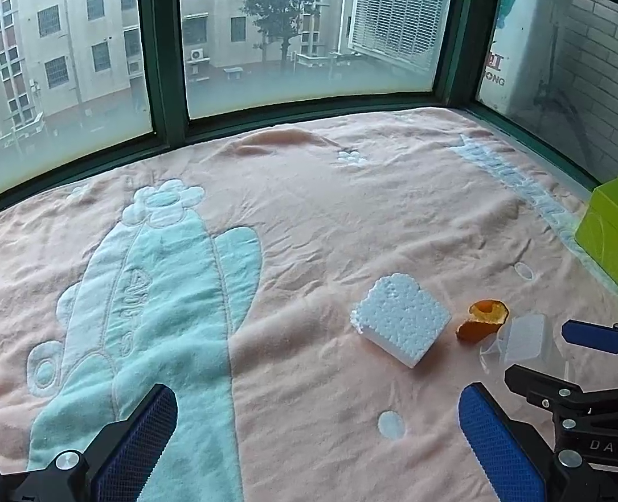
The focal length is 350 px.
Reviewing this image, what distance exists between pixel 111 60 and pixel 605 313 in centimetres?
70.3

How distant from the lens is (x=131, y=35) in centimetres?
37.6

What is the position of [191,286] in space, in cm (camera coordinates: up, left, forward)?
(-2.9, 10.3, 29.3)

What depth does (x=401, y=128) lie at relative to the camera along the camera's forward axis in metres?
0.558

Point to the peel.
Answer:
[483, 320]

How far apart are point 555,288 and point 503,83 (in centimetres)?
79.3

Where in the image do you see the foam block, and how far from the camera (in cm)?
(401,320), 24.3 cm

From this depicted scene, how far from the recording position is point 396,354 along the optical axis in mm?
232

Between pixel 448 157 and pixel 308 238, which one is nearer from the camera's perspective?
pixel 308 238

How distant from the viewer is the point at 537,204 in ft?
1.428

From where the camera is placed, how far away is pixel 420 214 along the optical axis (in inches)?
15.04

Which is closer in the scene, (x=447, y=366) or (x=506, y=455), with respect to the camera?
(x=506, y=455)

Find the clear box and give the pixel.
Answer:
(524,345)

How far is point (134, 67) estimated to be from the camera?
0.411 metres

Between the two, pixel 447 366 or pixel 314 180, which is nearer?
pixel 447 366

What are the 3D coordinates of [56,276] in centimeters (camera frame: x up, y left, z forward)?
(-1.9, 25.8, 29.1)

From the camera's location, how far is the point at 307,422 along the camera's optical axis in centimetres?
20.9

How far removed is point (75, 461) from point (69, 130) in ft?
1.709

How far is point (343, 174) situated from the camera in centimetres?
43.7

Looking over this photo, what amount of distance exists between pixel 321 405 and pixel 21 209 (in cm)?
47.3
